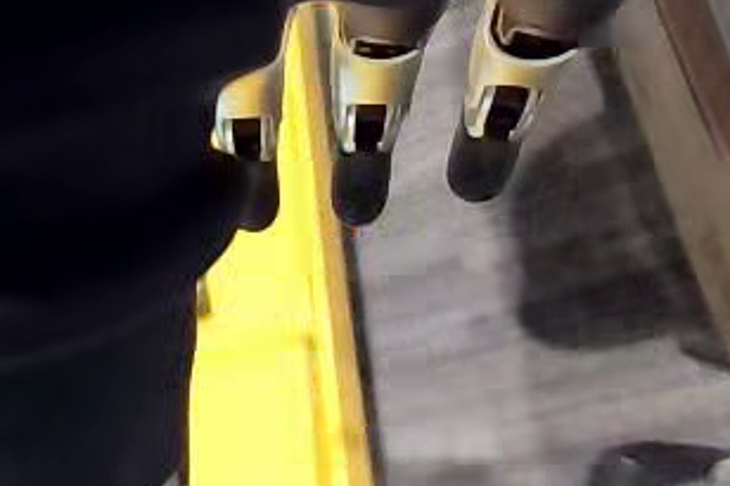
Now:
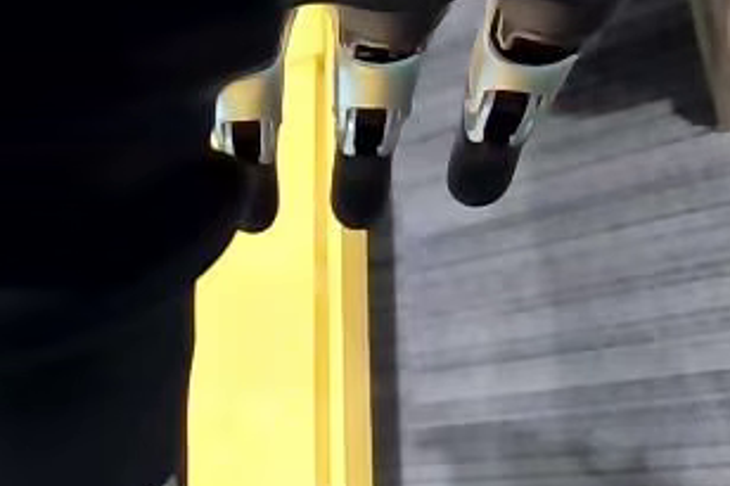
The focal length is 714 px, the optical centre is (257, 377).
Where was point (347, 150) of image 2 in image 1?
on the gripper
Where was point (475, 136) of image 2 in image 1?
on the gripper
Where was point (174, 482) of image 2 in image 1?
on the gripper
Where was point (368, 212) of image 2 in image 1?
on the gripper
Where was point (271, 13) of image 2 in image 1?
on the gripper
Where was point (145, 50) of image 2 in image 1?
on the gripper
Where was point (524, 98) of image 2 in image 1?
on the gripper
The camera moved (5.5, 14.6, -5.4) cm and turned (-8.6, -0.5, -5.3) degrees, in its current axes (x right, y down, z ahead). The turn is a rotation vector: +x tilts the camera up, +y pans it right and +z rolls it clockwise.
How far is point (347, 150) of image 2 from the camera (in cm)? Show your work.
In image 1: it moves with the camera, so can't triangulate
Estimated depth ≈ 15.2 cm
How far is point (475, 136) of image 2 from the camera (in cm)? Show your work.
In image 1: it moves with the camera, so can't triangulate
Estimated depth ≈ 14.2 cm
